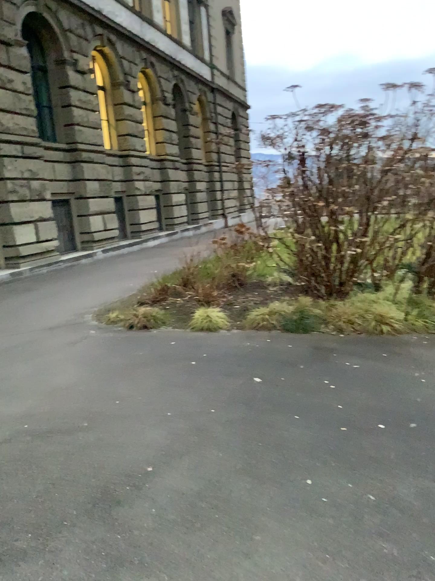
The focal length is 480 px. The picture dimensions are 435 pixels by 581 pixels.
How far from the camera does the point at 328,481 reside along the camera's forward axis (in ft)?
8.55

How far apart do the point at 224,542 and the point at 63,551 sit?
73cm

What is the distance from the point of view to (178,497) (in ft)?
8.29

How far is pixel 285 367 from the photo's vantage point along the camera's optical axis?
4258mm

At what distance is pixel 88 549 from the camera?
2.20m

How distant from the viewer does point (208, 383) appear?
4012 millimetres

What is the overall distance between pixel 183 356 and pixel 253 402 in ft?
4.08

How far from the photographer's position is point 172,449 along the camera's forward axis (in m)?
3.01

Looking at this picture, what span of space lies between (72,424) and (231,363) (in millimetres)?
1559

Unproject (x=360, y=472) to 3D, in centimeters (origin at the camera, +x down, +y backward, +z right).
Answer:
(104, -268, 80)

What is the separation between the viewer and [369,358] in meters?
4.35

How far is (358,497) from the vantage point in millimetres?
2465

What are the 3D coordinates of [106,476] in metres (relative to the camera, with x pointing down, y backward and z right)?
(1.10, -2.76, -0.63)

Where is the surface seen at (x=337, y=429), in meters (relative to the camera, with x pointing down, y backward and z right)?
(0.95, -3.16, 0.79)

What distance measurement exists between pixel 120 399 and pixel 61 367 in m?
1.10

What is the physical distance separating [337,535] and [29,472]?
179 cm

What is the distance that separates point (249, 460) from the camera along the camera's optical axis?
284 centimetres
